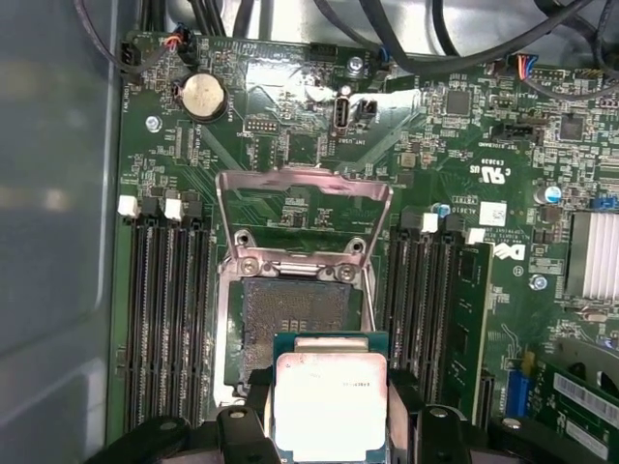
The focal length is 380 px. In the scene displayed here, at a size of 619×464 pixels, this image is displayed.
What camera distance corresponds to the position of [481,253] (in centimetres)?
16.5

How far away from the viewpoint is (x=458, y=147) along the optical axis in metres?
0.19

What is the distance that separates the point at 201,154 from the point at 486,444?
162mm

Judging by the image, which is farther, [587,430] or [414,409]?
[587,430]

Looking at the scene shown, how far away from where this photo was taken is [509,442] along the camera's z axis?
98 millimetres

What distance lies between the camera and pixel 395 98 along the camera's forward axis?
18.7 cm

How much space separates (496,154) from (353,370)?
0.422 ft

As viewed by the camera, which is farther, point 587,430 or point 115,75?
point 115,75

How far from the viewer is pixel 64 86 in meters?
0.14

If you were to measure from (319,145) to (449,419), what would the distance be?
0.428 feet

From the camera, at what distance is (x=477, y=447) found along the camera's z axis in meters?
0.10

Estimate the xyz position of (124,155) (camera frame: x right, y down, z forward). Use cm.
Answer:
(-9.0, -4.0, 18.5)

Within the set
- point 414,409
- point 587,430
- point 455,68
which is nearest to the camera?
point 414,409

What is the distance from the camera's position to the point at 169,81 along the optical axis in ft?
0.60

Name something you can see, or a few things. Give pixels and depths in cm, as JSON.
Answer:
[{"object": "cpu", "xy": [331, 391], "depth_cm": 14.0}, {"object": "socket", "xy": [291, 320], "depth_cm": 18.8}]

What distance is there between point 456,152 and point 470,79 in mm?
36

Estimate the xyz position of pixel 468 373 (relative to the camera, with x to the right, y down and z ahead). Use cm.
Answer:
(7.0, 6.0, 16.8)

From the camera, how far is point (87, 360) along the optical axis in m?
0.18
